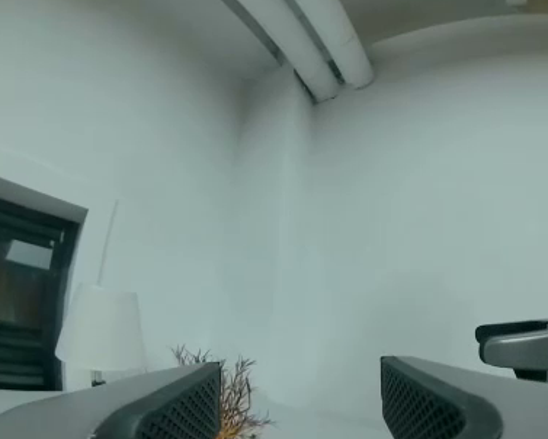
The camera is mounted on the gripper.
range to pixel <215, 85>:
119 cm
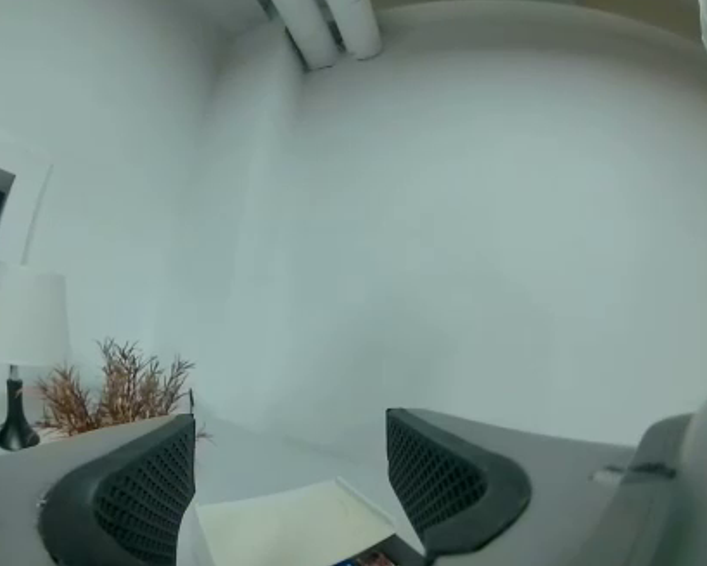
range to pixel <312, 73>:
105 cm
